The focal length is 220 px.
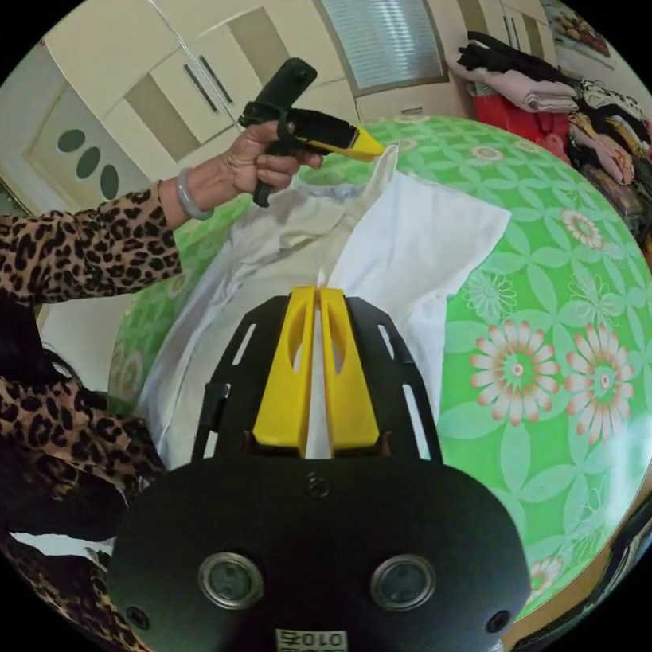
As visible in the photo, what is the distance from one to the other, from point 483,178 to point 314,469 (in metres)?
0.456

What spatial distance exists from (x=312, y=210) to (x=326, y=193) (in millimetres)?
56

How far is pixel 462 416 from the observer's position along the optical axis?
0.563 ft

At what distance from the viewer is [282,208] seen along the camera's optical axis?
0.365 metres

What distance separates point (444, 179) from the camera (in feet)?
0.978

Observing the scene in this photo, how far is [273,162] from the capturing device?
0.220 m

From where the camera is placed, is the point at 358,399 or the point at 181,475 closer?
the point at 181,475

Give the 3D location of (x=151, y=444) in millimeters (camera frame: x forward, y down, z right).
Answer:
(260, 193, -278)

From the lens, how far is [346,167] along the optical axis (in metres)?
0.407

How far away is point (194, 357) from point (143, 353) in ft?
0.663

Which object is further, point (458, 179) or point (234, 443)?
point (458, 179)

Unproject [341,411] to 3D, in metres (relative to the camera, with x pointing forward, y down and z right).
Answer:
(0.067, 0.027, 0.005)

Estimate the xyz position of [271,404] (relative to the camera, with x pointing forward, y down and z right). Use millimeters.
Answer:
(68, 25, -18)

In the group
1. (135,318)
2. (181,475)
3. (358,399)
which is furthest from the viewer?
(135,318)

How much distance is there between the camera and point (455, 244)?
0.786 feet

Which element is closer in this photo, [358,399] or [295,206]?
[358,399]

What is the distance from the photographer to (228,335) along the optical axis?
304 mm

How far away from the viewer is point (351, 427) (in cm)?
6.4

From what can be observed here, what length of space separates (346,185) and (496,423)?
1.377 feet

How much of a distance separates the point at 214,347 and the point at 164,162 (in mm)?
1046

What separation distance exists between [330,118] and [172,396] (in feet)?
1.449

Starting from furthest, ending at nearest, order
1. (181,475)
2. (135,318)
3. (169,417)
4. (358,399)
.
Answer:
1. (135,318)
2. (169,417)
3. (358,399)
4. (181,475)

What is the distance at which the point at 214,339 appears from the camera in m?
0.312
